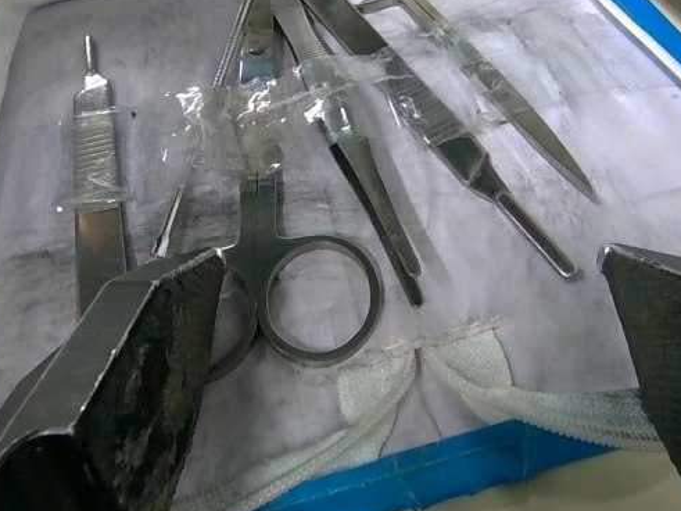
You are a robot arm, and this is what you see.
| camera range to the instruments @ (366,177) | 0.114 m |
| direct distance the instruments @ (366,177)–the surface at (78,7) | 0.119 m |
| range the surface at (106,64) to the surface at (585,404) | 0.143 m |
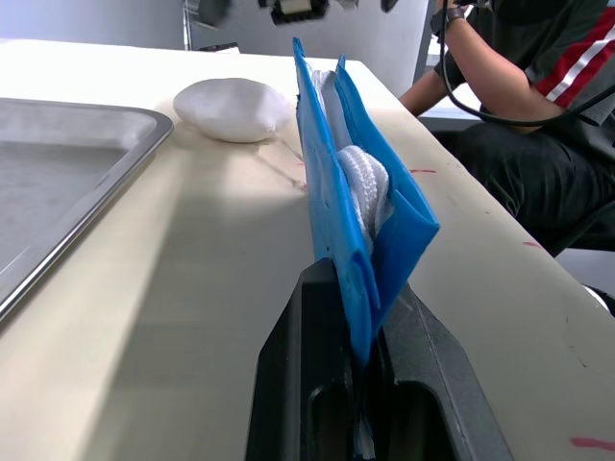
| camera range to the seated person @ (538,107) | 0.743 m |
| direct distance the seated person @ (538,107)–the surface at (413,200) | 0.842 m |
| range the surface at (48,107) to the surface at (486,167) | 0.777 m |
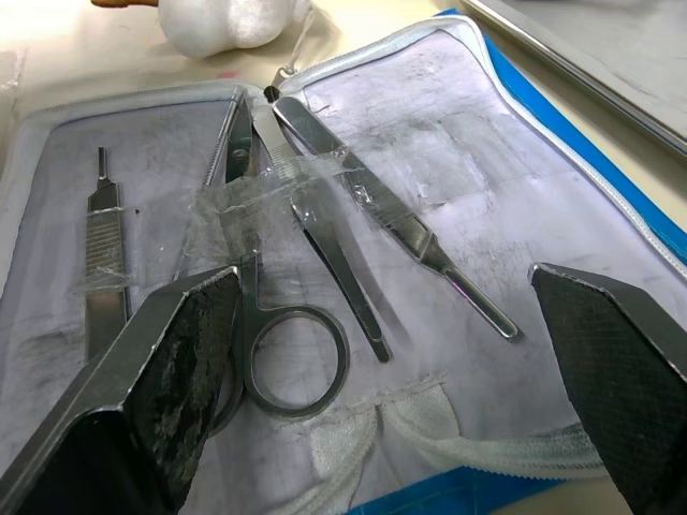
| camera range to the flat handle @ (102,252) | 0.117 m |
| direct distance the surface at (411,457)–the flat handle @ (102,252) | 0.097 m |
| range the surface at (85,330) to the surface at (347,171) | 0.083 m |
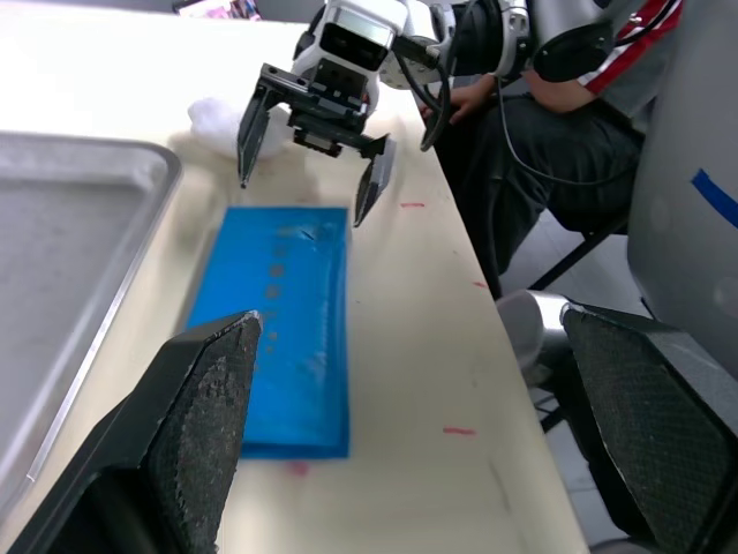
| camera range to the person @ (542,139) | 0.869 m |
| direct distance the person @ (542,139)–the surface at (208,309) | 0.801 m |
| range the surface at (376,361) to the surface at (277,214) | 0.120 m |
